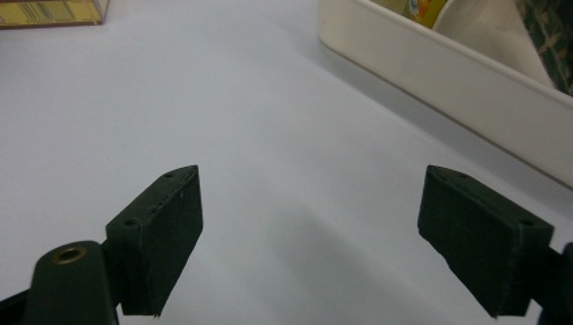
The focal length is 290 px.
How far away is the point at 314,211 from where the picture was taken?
5.90 inches

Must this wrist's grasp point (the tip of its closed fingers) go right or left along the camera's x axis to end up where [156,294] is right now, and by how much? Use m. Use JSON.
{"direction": "left", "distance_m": 0.038}

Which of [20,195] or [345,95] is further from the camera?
[345,95]

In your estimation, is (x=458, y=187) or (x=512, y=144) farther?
(x=512, y=144)

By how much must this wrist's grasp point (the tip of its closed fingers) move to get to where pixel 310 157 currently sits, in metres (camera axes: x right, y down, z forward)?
(0.005, -0.009, 0.055)

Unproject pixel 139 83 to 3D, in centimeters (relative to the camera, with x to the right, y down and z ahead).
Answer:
(-9.6, -5.2, 19.3)

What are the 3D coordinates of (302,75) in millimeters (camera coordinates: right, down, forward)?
(11, -61, 204)

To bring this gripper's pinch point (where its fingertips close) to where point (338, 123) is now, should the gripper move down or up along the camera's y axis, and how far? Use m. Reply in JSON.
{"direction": "up", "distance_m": 0.030}

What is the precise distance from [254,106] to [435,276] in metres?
0.136

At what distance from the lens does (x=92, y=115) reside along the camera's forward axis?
0.177m

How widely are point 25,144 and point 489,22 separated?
0.340 meters

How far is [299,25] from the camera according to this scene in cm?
23.6

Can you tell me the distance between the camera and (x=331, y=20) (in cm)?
19.4

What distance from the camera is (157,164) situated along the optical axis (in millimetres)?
161

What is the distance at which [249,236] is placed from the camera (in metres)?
0.142

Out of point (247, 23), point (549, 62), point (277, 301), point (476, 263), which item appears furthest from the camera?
point (247, 23)

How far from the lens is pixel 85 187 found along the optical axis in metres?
0.151

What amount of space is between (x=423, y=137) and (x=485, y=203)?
0.385 ft

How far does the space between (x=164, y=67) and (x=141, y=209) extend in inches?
6.42

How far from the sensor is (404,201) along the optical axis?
0.511 feet

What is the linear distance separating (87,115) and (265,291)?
0.486ft

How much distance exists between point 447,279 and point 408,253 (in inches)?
0.78

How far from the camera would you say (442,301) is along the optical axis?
13.0 cm

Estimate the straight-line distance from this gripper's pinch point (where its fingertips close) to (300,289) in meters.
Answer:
0.053

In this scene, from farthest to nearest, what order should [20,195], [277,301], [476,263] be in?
[20,195]
[277,301]
[476,263]

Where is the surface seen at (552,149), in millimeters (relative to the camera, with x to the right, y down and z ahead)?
(138, -7, 151)

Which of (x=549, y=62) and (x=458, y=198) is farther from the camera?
(x=549, y=62)
